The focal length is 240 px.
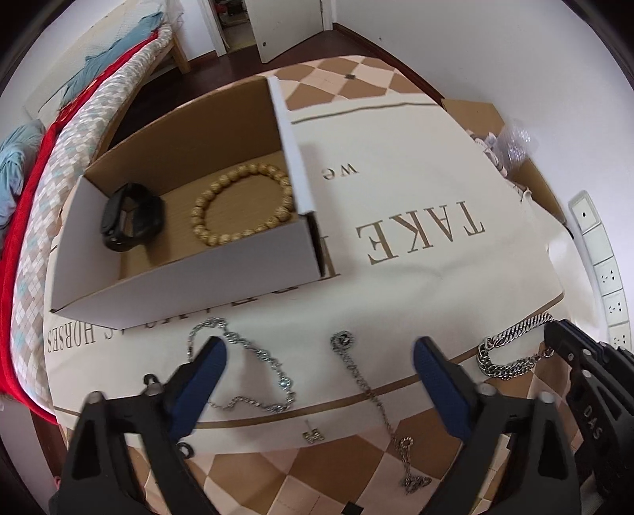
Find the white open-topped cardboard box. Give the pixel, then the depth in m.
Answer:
(190,277), 0.097 m

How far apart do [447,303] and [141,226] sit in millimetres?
236

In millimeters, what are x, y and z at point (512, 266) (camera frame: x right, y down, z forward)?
(143, -1, 139)

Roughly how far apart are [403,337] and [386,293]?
0.028 metres

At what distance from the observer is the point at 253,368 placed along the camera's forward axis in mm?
133

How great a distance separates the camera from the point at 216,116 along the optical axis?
0.137 m

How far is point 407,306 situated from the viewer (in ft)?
0.452

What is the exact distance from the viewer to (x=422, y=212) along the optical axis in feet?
0.513

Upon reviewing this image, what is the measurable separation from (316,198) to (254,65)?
61.71 inches

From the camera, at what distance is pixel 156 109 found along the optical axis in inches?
41.32

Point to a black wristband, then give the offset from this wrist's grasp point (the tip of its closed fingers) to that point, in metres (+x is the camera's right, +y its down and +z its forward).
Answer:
[131, 222], offset (-0.177, -0.079, 0.046)

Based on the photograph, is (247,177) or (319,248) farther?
(247,177)

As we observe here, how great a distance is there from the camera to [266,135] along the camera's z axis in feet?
0.544

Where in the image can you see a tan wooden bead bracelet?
(242, 208)

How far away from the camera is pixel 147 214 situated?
0.531ft

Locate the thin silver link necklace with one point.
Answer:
(264, 355)

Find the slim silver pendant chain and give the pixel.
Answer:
(369,388)

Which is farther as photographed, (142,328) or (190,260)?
(142,328)

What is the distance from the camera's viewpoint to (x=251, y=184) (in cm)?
17.3

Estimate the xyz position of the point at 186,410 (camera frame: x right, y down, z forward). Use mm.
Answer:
(-49, 52, 69)

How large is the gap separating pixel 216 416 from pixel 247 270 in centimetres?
9.9

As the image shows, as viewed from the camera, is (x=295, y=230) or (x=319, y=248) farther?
(x=319, y=248)
